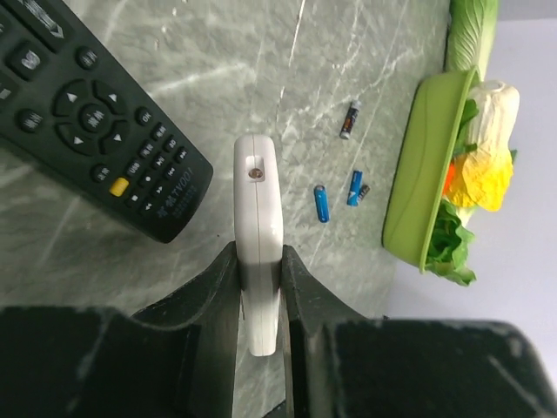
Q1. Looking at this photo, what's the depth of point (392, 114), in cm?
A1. That's 48.7 cm.

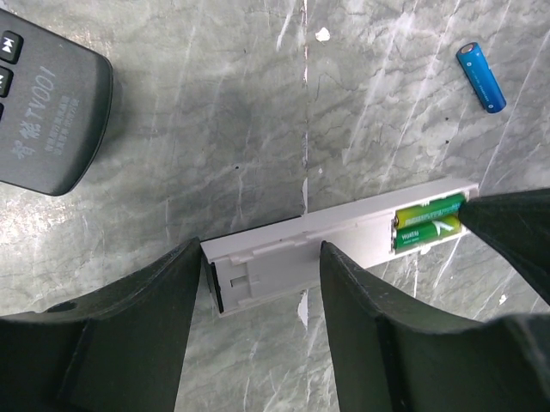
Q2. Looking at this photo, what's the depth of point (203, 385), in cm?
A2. That's 17.9 cm.

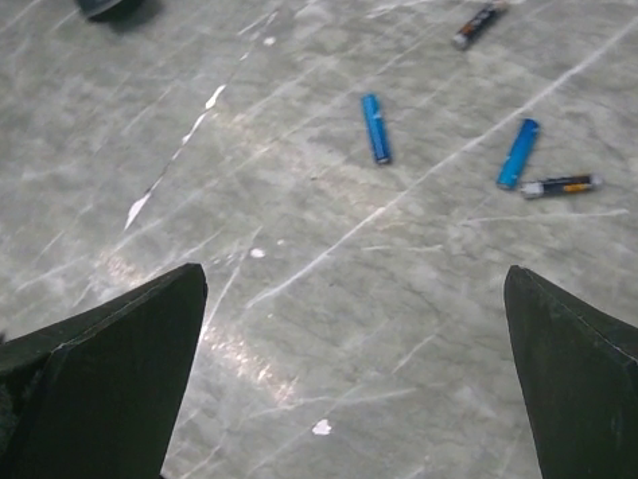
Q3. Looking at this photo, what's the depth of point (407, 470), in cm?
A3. That's 28.5 cm.

